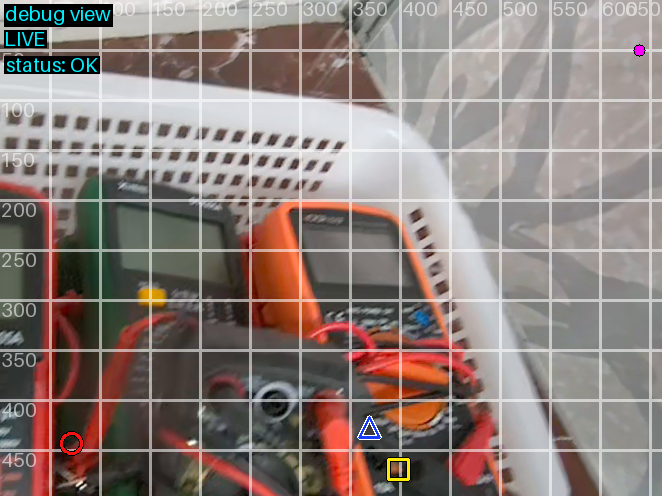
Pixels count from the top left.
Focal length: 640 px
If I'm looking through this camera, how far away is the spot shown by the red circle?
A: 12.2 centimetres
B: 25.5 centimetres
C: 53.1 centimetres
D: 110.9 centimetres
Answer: B
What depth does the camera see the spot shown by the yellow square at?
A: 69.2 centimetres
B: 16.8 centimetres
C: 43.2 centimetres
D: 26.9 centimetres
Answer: D
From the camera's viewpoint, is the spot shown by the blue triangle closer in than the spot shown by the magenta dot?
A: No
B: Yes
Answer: B
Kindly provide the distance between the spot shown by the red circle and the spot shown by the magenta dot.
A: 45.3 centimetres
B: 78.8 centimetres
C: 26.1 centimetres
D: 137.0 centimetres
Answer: A
